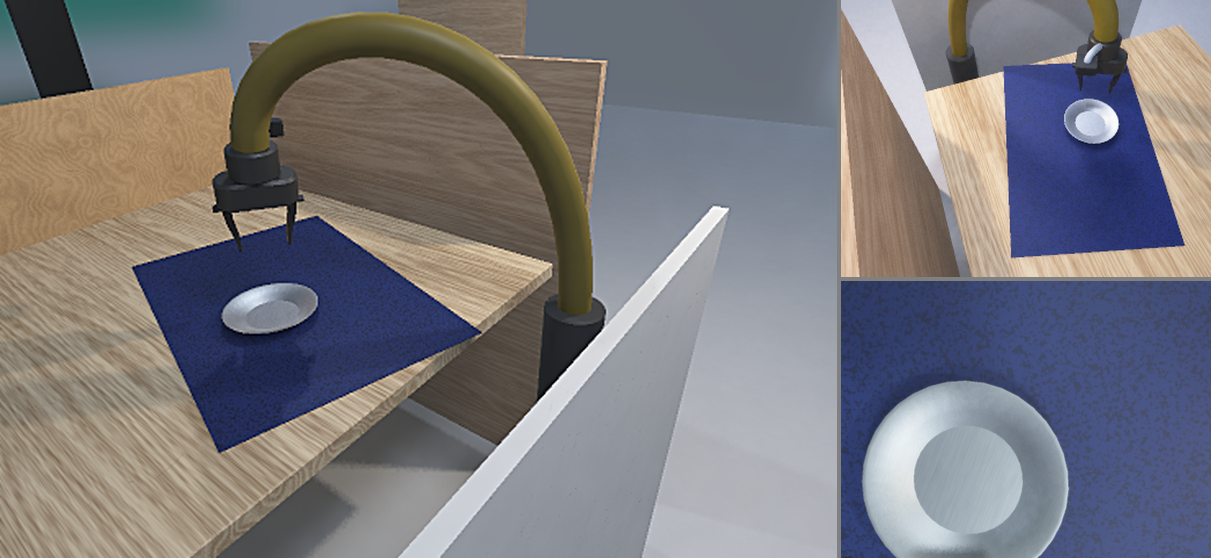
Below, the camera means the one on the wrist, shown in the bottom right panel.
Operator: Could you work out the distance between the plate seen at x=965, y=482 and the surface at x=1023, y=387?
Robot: It comes to 3.3 in.
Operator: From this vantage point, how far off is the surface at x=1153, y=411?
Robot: Roughly 10.4 in.
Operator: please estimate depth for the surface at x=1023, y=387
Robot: Looks like 10.4 in.
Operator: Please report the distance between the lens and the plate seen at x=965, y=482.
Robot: The plate seen at x=965, y=482 sits about 10.4 in away.
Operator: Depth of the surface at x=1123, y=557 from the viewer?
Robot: Estimated at 10.6 in.
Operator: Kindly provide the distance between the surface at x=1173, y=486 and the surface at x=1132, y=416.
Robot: ~2.4 in
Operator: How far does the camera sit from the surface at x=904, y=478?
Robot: That's 10.3 in.
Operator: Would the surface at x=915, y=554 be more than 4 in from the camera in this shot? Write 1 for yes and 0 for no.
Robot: 1
